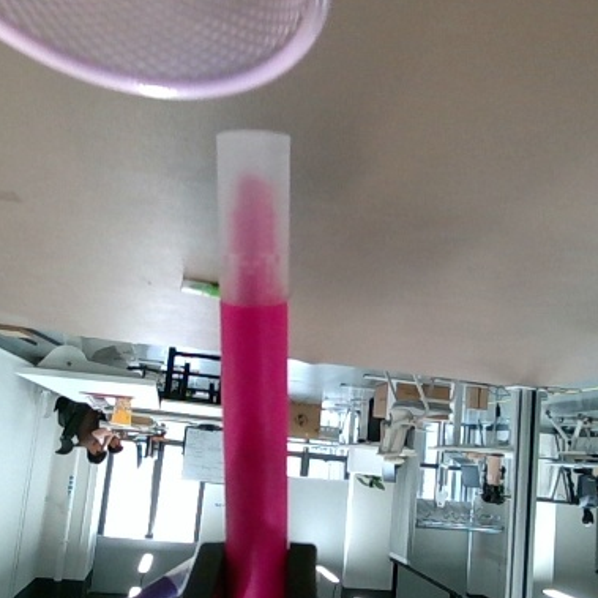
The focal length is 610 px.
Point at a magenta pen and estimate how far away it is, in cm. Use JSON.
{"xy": [253, 158], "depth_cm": 12.0}
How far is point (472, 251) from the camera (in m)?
0.529
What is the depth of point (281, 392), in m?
0.136
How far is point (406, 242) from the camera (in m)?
0.524
